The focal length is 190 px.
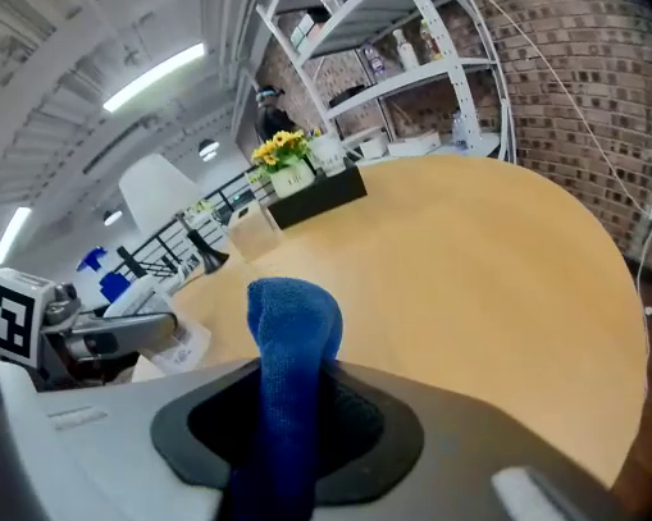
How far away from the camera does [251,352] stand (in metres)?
0.230

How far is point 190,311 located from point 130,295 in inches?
11.56

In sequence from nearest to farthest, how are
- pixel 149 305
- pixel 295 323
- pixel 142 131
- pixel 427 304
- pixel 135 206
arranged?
1. pixel 295 323
2. pixel 149 305
3. pixel 427 304
4. pixel 135 206
5. pixel 142 131

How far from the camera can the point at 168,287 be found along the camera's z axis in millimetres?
2611

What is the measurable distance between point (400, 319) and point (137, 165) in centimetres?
60.2

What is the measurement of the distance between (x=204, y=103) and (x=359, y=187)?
4.321 m

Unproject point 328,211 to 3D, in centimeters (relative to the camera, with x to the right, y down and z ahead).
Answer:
(0.8, -12.5, 49.4)

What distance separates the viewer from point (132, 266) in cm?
247.0

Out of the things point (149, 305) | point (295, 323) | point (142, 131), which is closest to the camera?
point (295, 323)

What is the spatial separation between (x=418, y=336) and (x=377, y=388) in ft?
0.418

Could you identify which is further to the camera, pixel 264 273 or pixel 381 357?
pixel 264 273

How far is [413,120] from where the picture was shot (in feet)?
4.169

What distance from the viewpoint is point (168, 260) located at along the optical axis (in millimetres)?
2802

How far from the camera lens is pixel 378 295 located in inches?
9.21

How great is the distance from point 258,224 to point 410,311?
431mm

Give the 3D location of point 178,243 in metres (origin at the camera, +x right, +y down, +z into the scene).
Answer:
(-2.567, -0.310, 2.800)

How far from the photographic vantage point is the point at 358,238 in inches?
13.57

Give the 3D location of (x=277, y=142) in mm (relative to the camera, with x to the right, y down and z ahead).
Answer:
(-117, -307, 446)

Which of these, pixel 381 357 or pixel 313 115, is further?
pixel 313 115

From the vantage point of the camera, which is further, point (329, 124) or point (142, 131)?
point (142, 131)

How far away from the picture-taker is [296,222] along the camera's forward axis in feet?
1.691

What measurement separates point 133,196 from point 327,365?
0.555 metres

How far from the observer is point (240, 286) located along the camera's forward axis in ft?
1.250
